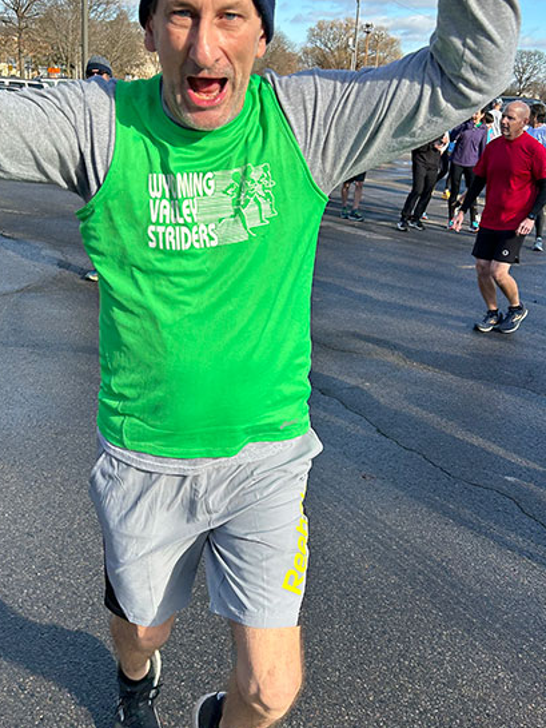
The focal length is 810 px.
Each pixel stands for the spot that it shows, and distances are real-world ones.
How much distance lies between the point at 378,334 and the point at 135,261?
17.5ft

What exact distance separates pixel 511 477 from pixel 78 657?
2610 millimetres

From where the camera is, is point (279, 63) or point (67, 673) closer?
point (67, 673)

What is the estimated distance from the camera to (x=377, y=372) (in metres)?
6.04

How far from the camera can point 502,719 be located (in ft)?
8.72

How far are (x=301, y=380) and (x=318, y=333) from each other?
15.8ft

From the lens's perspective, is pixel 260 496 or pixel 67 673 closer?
pixel 260 496

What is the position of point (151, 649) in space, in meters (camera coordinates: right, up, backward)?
(-0.34, -0.79, -2.24)

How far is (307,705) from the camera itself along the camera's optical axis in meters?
2.66

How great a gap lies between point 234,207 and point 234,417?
505mm

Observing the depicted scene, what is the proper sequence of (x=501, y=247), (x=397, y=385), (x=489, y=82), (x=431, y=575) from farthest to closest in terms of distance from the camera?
1. (x=501, y=247)
2. (x=397, y=385)
3. (x=431, y=575)
4. (x=489, y=82)

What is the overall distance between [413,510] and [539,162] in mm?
4360

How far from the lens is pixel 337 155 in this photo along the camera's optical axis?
2.00 meters

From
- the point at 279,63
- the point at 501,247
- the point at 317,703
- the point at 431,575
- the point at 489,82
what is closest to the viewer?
the point at 489,82

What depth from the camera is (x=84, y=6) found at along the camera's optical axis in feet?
83.5

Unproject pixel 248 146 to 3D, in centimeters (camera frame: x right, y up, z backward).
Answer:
(-6, 52, -191)

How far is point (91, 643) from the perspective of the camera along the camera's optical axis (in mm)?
2874

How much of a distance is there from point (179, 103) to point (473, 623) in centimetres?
230

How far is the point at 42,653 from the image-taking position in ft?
9.19

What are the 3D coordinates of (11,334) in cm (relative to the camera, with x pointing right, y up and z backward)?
(-205, 23, -628)

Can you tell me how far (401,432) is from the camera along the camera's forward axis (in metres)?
4.95

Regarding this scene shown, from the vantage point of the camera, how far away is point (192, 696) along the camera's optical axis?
2.67m

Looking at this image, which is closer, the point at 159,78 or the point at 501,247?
the point at 159,78
